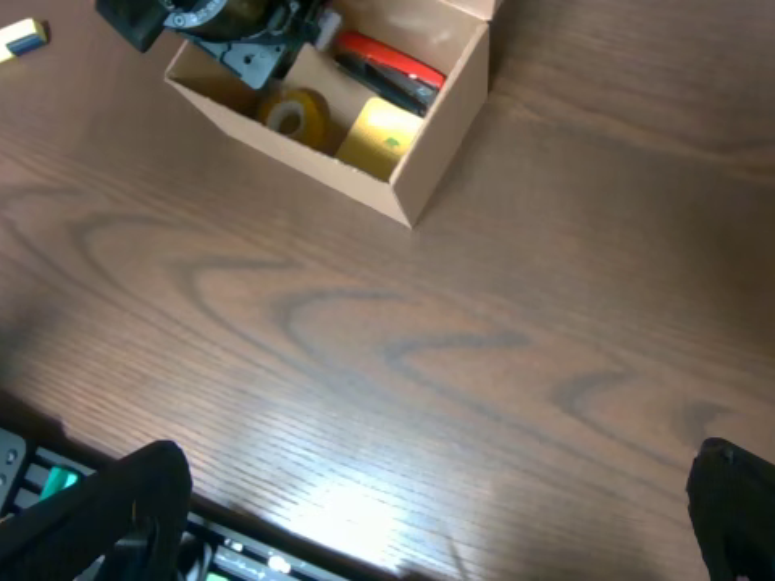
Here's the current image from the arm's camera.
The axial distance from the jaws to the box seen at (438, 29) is 36.4 centimeters.
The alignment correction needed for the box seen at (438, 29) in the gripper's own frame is 0.3 centimeters to the right and 8.5 centimeters up.
